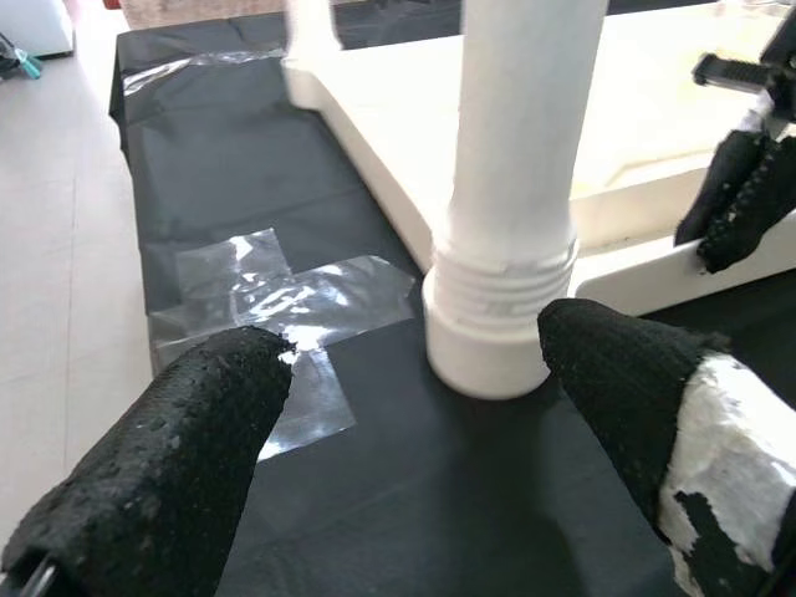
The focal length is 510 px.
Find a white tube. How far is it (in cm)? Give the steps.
Location: (314, 42)
Edge pixels: (288, 53), (335, 55)
Span in the image = sqrt((335 - 288)^2 + (55 - 53)^2) = 47 px
Actual span ≈ 3.8 cm
Distance = focal length * actual span / span in the image = 510 * 3.8 / 47 = 41.2 cm
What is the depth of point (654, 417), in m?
0.069
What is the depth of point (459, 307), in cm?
17.3
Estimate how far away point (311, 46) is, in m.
0.391
